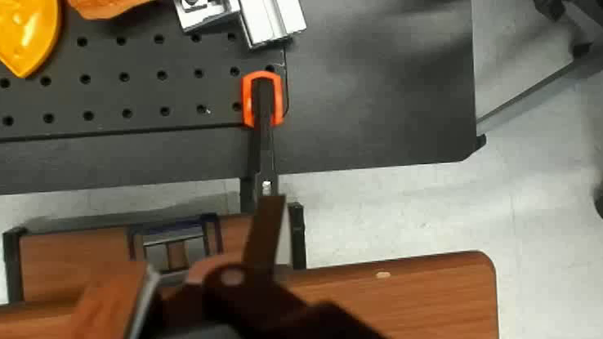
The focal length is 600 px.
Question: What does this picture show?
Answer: A close overhead view shows a dark surface with rows of holes, a black and orange tool-like piece at its edge, silver metal parts, and brown wood-look pieces below, all above a pale floor.

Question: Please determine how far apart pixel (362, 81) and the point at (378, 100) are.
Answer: approx. 2.0 centimetres

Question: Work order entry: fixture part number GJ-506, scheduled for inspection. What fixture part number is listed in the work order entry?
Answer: The fixture part number is GJ-506.

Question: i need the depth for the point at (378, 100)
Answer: approx. 47.0 centimetres

